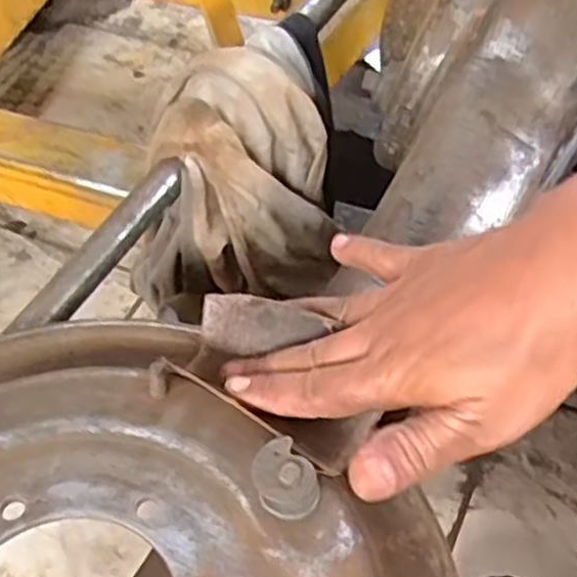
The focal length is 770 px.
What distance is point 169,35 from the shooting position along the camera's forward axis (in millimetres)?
1147

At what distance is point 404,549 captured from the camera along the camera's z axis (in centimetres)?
32.3

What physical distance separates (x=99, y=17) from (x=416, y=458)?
3.510 ft

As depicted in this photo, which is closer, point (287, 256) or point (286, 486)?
point (286, 486)

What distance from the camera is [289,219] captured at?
525 millimetres

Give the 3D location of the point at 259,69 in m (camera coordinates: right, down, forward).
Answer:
(-0.019, -0.138, 0.498)

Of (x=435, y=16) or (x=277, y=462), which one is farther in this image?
(x=435, y=16)

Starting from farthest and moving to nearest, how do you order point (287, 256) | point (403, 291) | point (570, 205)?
point (287, 256) → point (403, 291) → point (570, 205)

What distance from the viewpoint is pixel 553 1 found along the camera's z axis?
0.449m

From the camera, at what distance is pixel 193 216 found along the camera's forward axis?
0.488 m

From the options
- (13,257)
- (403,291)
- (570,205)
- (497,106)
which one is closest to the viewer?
(570,205)

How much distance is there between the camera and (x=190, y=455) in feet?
1.110

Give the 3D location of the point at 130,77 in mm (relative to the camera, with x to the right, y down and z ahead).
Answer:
(-220, -294, 1092)

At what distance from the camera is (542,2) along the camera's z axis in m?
0.451

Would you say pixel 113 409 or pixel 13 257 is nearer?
pixel 113 409

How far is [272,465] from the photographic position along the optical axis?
0.315m

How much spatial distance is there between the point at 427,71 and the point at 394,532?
0.297 m

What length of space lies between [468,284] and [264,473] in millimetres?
112

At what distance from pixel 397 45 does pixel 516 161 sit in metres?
0.184

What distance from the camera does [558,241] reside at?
0.288m

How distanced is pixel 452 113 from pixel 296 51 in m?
0.130

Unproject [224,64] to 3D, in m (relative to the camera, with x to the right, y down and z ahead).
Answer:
(-0.040, -0.141, 0.496)

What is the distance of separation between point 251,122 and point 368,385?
237mm
